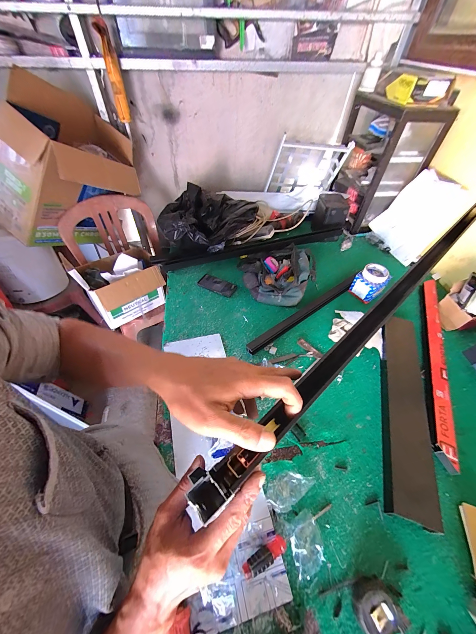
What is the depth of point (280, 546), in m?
0.502
